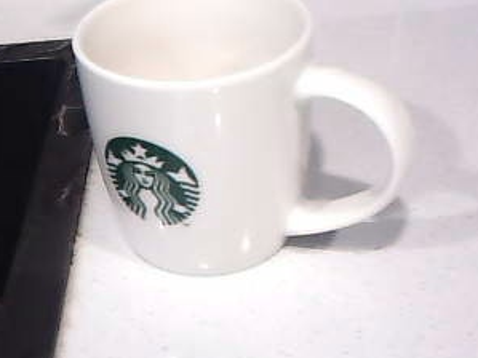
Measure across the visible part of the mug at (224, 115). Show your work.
True size ≈ 9.5 cm
Endpoints: (98, 161), (345, 72)
Apparent size = √((345 − 98)² + (161 − 72)²) = 263 px
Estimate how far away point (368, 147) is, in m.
0.343
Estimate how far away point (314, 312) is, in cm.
26.7
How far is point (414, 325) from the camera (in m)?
0.258
